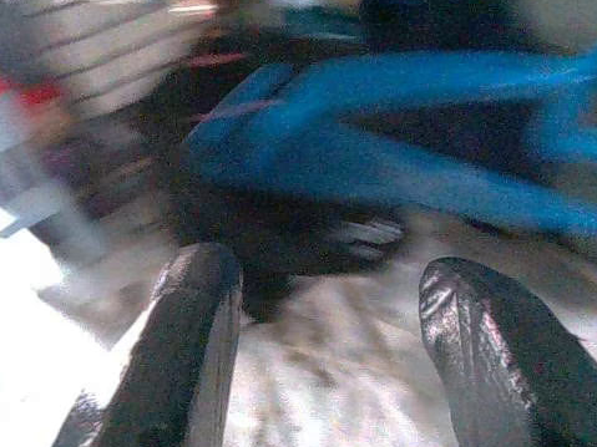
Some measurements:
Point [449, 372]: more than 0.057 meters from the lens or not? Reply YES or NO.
YES
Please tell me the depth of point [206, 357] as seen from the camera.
That's 6.5 centimeters.
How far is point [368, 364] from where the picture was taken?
Close to 102.2 centimeters.
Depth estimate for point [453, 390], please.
8.3 centimeters or so.
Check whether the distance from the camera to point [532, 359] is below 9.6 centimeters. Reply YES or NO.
YES
